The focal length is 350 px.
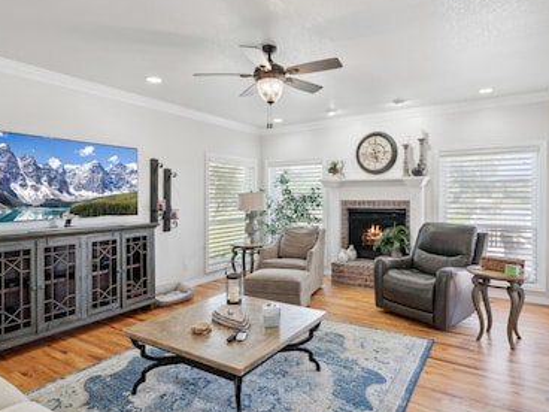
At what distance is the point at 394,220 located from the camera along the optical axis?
16.9 ft

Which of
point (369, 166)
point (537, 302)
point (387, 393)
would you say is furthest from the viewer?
point (369, 166)

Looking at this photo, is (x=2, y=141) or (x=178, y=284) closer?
(x=2, y=141)

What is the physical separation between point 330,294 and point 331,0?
11.6 feet

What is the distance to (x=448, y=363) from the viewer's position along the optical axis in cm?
269

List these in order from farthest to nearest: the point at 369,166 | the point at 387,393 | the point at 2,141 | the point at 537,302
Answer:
the point at 369,166 > the point at 537,302 > the point at 2,141 > the point at 387,393

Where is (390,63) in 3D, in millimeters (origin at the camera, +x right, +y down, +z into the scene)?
(1135, -1379, 3259)

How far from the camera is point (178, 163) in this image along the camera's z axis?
199 inches

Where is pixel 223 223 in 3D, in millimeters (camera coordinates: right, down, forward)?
(-814, 279, 5846)

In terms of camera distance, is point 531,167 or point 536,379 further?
point 531,167

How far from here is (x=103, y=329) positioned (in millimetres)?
3743

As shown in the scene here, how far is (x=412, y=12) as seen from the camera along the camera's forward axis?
7.64ft

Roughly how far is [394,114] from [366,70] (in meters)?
1.80

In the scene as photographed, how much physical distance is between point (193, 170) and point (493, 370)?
14.2ft

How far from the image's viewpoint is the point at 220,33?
2695mm

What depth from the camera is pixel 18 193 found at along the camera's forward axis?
3.45 m

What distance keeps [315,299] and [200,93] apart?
297cm

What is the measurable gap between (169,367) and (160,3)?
262 centimetres

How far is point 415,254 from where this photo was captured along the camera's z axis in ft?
13.3

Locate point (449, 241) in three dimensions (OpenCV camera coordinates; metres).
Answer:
(2.00, 0.39, 3.79)

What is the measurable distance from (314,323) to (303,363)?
51 centimetres

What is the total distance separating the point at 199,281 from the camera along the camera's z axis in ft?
17.6

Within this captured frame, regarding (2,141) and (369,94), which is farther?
(369,94)
